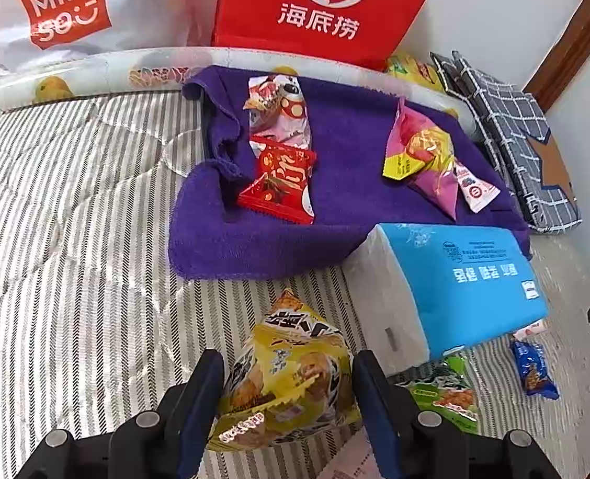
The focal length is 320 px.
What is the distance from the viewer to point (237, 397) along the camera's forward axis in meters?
0.093

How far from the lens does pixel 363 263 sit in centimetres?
20.5

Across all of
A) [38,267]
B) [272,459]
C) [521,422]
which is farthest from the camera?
[521,422]

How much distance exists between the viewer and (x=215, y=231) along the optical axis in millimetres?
178

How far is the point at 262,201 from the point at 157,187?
8.4 centimetres

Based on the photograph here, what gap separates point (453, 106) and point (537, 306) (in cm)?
31.8

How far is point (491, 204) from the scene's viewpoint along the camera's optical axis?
32.5 cm

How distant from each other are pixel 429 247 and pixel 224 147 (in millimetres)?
166

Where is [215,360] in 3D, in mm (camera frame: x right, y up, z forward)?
(-27, -41, 102)

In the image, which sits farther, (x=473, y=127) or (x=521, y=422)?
(x=473, y=127)

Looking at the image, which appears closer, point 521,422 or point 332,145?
point 521,422

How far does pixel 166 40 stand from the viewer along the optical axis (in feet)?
0.933

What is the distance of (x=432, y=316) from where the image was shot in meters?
0.159

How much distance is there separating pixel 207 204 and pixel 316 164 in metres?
0.133

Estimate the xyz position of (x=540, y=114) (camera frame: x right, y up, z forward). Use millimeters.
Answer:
(491, 269, 470)

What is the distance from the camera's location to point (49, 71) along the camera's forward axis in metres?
0.222

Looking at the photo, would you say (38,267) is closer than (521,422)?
Yes

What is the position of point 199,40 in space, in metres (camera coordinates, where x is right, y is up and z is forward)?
(-0.120, 0.260, 0.343)

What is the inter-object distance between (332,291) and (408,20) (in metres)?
0.350

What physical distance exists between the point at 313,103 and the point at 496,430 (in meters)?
0.365

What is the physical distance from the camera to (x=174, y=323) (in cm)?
17.5

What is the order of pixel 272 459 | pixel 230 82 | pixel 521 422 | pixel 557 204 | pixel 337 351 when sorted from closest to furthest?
pixel 337 351, pixel 272 459, pixel 521 422, pixel 230 82, pixel 557 204

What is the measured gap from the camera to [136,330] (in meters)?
0.166
